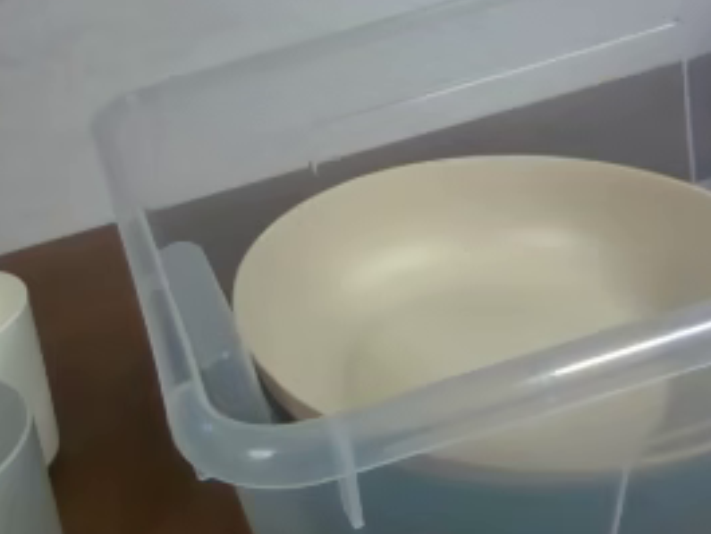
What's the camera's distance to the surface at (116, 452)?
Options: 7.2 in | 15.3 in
15.3 in

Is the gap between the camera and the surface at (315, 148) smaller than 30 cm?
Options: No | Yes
No

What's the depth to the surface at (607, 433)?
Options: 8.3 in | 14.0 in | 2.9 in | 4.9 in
8.3 in

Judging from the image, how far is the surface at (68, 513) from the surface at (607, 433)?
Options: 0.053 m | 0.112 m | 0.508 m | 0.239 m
0.239 m

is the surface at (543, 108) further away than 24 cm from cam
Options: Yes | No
Yes

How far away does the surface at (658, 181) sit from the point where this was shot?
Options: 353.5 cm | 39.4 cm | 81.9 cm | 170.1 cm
39.4 cm

